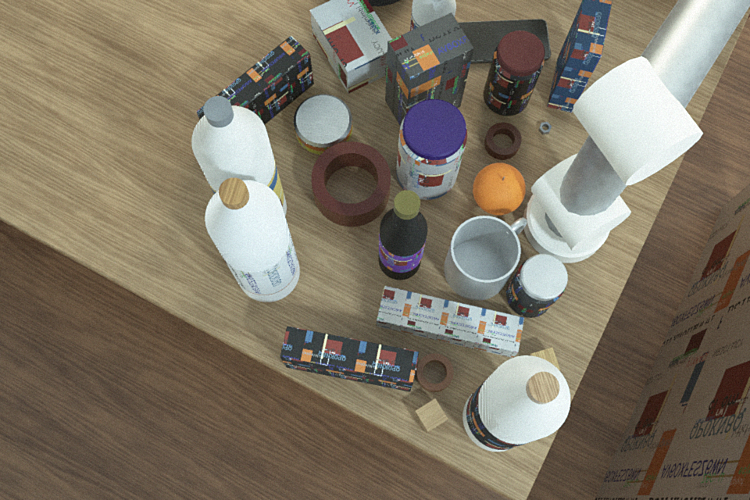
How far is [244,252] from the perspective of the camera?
89.8cm

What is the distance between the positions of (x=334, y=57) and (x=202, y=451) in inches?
37.58

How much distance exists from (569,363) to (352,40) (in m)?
0.550

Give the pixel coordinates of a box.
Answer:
[272, 81]

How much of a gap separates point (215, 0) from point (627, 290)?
112.2cm

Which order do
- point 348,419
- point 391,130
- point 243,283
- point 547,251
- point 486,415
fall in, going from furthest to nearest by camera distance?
point 348,419
point 391,130
point 547,251
point 243,283
point 486,415

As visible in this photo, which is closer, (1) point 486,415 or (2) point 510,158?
(1) point 486,415

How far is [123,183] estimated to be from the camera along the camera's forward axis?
1172mm

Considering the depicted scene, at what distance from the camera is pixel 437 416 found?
1047mm

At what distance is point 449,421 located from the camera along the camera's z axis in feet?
3.528

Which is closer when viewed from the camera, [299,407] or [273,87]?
[273,87]

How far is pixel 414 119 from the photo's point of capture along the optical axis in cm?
103.7

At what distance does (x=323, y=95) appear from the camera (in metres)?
1.177

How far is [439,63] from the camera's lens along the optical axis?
1.046 meters

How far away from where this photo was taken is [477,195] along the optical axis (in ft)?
3.684

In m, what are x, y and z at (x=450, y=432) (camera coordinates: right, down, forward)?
(0.100, 0.242, 1.071)

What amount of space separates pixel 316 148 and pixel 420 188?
165 millimetres

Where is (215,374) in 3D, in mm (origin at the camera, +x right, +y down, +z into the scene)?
(-353, 275, 1783)
